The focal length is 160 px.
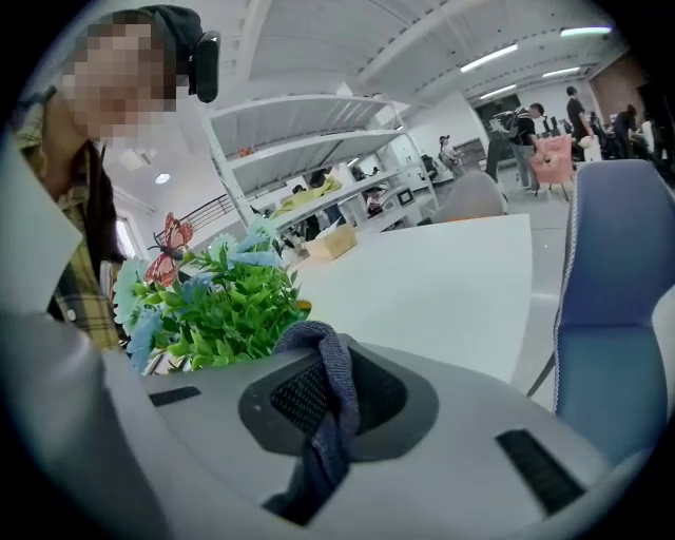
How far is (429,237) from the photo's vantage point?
0.327 meters

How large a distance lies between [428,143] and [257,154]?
5.593 metres

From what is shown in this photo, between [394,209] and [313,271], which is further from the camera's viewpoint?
[394,209]

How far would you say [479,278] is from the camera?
0.159m

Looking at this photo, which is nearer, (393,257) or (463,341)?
(463,341)

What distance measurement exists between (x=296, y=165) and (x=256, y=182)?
395 millimetres

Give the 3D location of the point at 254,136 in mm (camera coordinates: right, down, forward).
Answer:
(-778, -1146, 1081)

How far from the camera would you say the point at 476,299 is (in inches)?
5.49

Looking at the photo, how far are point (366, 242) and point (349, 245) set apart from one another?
59mm

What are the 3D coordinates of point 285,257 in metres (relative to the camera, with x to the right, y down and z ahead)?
(-0.403, -0.052, 1.092)

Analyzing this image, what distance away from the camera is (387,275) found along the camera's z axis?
10.97 inches

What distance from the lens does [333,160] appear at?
1617mm

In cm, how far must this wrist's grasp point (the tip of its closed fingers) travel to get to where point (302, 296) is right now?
29.1

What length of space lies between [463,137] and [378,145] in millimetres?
4016

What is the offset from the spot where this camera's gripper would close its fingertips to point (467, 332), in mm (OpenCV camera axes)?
(120, 8, 9)

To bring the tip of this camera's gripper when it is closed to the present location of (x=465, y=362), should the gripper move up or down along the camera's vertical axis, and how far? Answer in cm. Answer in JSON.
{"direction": "down", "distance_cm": 2.4}

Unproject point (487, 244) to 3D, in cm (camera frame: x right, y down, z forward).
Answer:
(23.3, -3.4, 20.1)

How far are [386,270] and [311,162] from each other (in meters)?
1.579

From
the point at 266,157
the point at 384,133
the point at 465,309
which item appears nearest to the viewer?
the point at 465,309

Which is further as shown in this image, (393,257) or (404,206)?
(404,206)

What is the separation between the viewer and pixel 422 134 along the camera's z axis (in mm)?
3938

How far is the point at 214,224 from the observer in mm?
5608

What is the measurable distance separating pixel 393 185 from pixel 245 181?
192.6 cm

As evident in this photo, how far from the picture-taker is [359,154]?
1.805 m

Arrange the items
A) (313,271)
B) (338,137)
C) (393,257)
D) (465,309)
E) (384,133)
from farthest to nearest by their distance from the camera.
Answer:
(384,133) > (338,137) > (313,271) > (393,257) > (465,309)

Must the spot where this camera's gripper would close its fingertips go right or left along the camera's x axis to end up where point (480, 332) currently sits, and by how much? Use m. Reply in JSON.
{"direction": "right", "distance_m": 0.128}

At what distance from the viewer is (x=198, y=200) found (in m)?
4.827
